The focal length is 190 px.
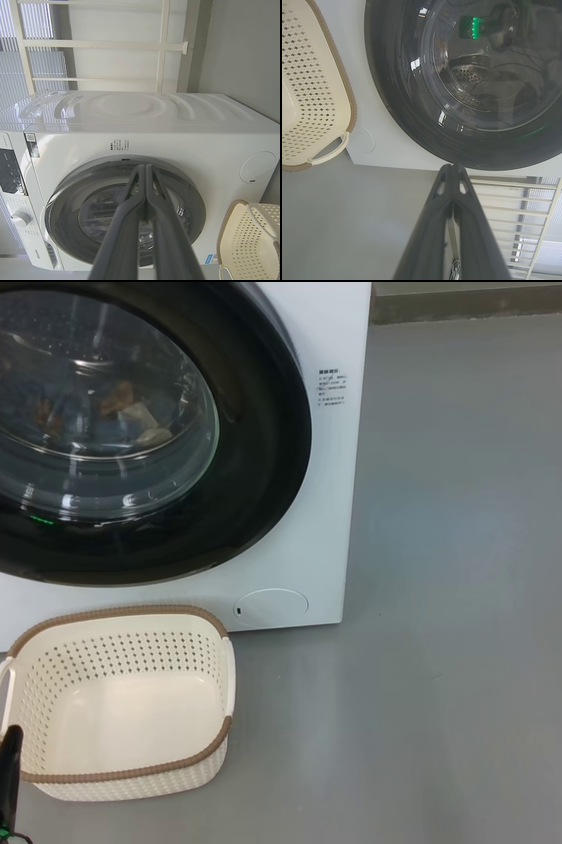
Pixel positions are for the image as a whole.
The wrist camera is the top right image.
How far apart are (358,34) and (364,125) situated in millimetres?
212

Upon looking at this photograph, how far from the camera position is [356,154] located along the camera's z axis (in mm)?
580

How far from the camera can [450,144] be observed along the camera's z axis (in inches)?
16.59

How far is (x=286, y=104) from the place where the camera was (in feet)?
1.517

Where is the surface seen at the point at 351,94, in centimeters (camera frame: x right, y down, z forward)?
(-15.3, -9.9, 44.8)

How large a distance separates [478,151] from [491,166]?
45 mm

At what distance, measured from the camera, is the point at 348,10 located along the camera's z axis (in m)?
0.355

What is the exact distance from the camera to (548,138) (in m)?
0.333

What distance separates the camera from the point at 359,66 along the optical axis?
416mm

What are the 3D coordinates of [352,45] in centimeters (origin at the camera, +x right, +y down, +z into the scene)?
(-13.6, -18.6, 39.4)

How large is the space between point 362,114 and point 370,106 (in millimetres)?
36

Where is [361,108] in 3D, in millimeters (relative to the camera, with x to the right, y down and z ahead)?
(-141, -75, 479)

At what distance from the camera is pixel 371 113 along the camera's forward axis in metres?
0.481

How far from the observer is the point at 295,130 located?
0.441 m

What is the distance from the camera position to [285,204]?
0.485 m
